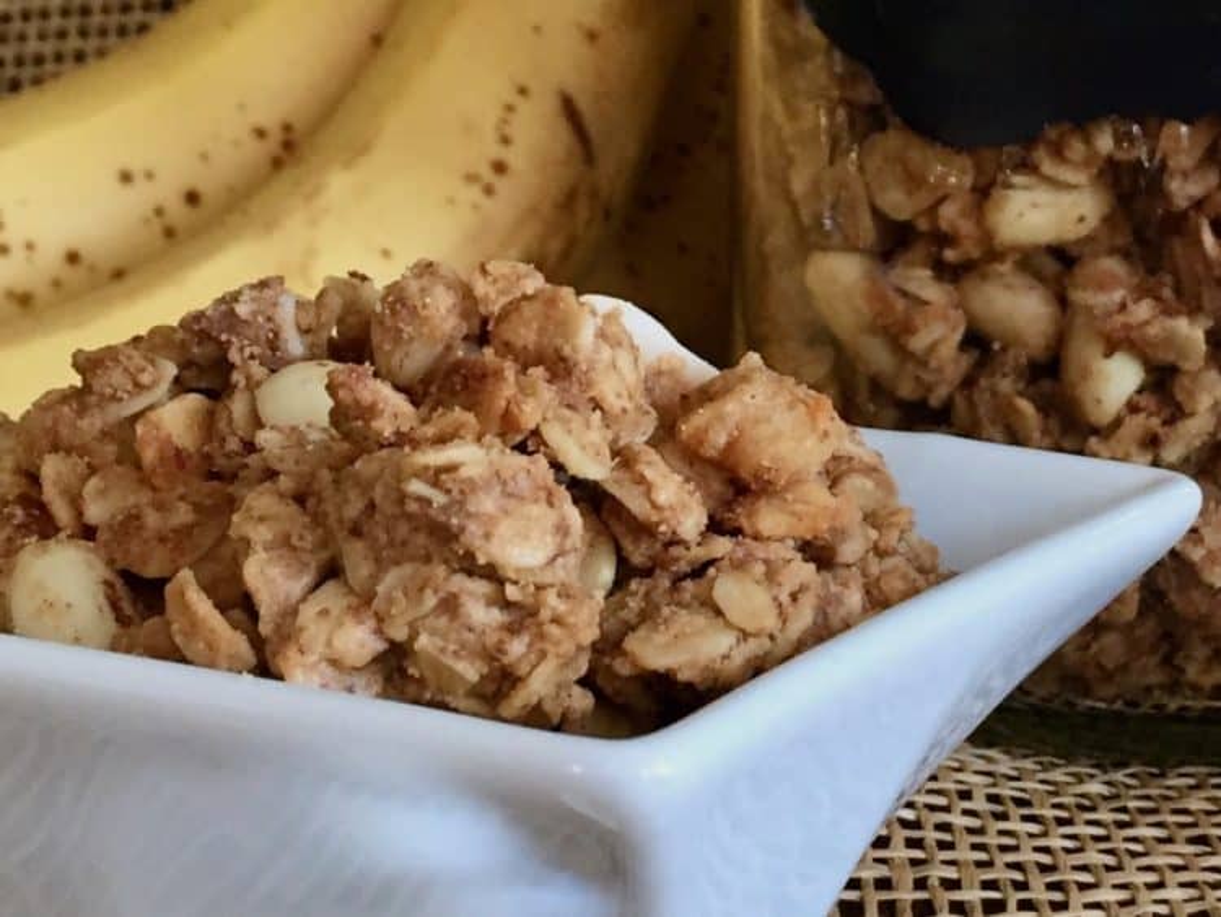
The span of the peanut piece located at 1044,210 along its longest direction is 1.5 cm.
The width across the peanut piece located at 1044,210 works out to 0.8 cm.
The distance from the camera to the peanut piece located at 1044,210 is 29.2 cm.
